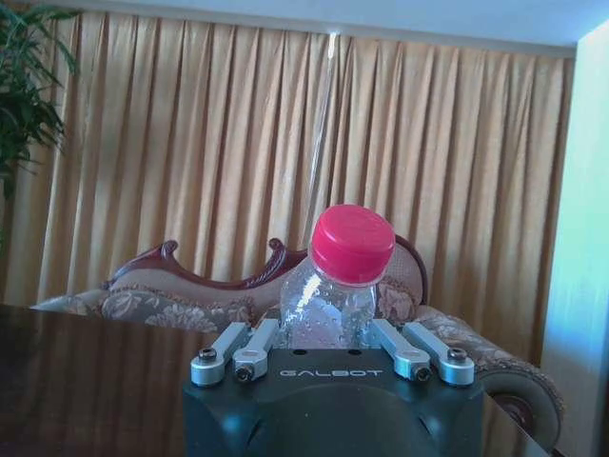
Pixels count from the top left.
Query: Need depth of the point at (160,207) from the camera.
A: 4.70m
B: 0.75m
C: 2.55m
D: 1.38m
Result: C: 2.55m
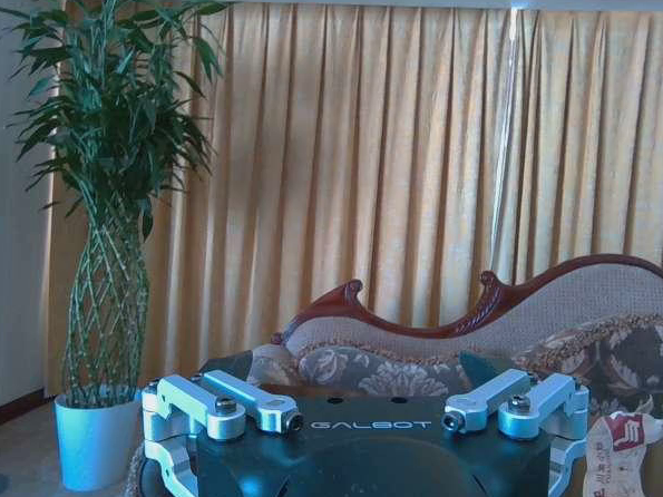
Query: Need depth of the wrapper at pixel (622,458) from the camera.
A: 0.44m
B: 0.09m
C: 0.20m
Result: A: 0.44m
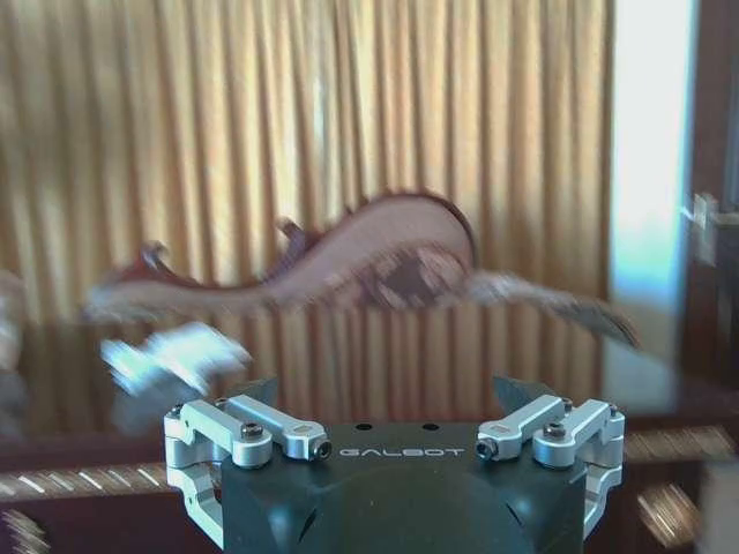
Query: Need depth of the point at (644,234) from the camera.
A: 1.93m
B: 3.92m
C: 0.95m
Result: A: 1.93m
